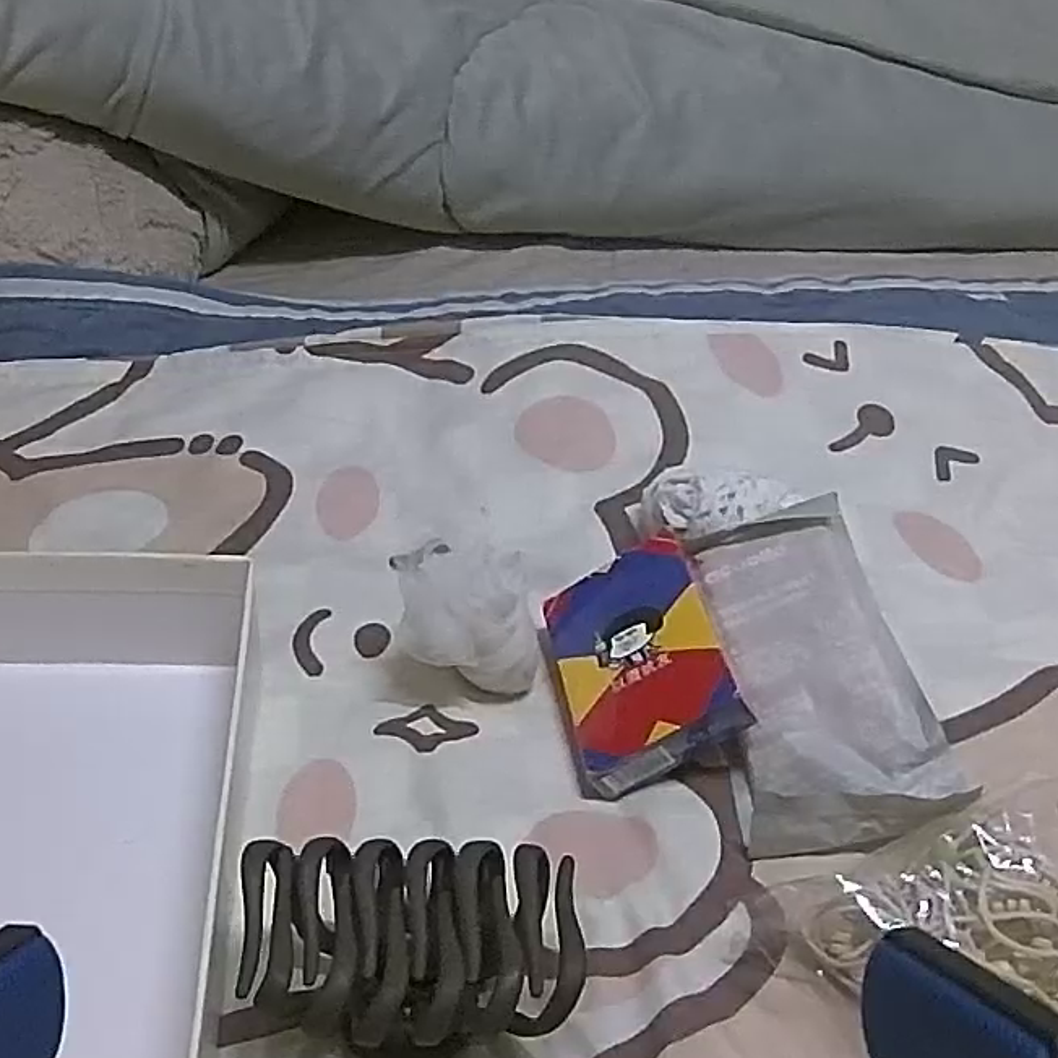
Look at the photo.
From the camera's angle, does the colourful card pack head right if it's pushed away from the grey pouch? no
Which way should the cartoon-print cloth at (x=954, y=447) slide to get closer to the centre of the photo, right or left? left
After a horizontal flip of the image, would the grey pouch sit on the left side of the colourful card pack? yes
